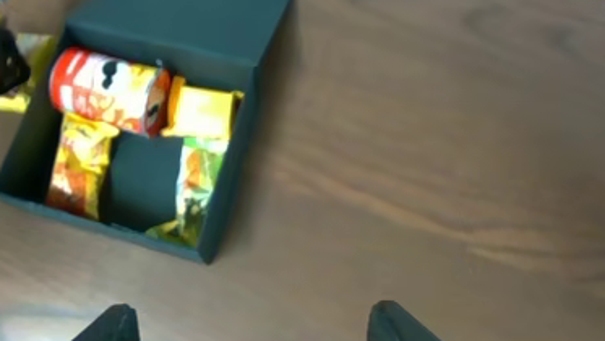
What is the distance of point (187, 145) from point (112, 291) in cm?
15.9

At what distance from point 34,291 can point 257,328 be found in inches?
8.54

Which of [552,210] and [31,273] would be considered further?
[552,210]

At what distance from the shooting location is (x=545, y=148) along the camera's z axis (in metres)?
0.57

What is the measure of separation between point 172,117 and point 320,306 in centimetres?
23.5

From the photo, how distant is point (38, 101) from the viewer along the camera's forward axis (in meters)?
0.48

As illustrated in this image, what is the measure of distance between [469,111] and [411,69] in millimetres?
76

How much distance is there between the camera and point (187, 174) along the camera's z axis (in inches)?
19.95

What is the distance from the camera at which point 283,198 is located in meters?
0.53

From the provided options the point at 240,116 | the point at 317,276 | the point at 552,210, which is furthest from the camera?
the point at 552,210

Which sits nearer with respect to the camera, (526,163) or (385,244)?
(385,244)

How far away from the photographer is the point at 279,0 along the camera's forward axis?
0.58m

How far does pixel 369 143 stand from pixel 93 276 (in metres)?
0.31

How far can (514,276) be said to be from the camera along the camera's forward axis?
52.3 centimetres

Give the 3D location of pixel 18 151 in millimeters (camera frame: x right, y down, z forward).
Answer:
(-265, -17, 465)

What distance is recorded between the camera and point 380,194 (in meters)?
0.54

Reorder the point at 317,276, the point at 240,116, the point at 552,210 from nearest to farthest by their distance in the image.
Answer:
the point at 240,116
the point at 317,276
the point at 552,210

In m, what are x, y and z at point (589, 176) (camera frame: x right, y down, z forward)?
(0.286, 0.005, 0.561)

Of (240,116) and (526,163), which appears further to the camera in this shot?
(526,163)

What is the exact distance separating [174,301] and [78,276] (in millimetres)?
97

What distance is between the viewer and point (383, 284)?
0.51 metres

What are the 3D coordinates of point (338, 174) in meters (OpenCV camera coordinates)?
(0.034, 0.004, 0.545)

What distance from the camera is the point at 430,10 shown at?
0.61 metres
